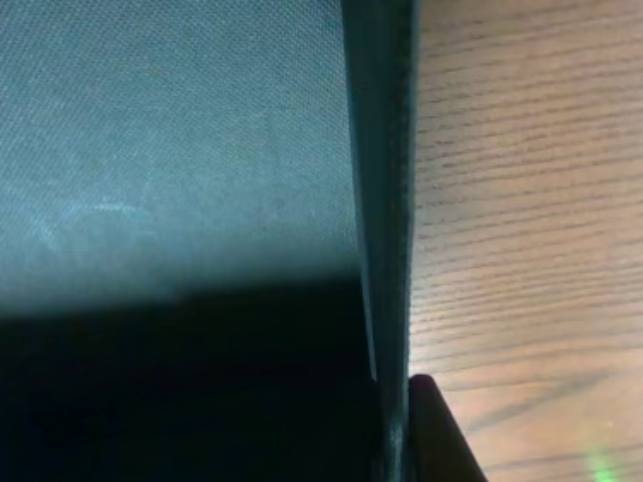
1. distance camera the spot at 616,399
About 0.224 metres from the camera.
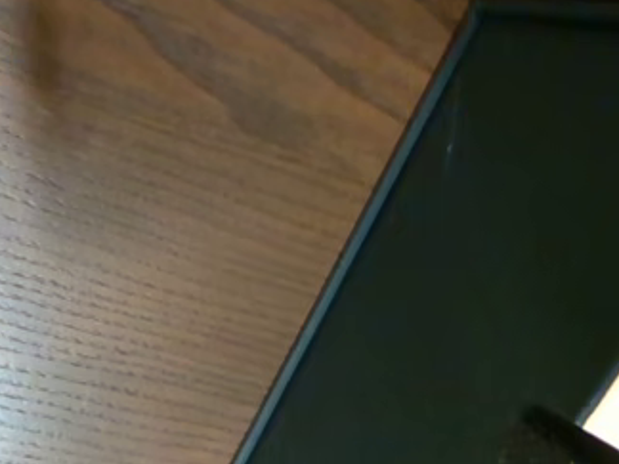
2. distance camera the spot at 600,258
About 0.120 metres from the camera.
